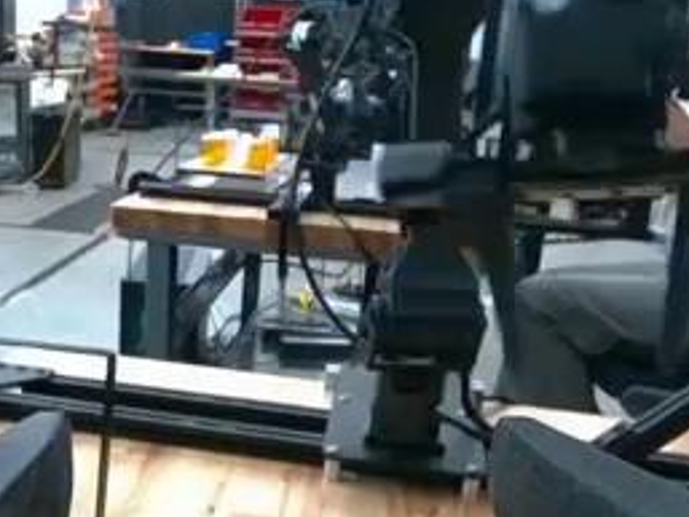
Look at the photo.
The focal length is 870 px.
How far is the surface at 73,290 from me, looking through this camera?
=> approx. 376 centimetres
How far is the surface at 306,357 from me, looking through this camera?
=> approx. 271 centimetres
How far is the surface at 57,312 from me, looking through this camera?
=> approx. 347 centimetres
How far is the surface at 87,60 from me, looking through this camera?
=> approx. 520 centimetres
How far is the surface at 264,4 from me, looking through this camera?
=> approx. 507 centimetres
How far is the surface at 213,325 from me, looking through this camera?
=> approx. 257 centimetres
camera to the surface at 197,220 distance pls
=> approx. 171 centimetres
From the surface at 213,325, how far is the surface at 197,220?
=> approx. 90 centimetres
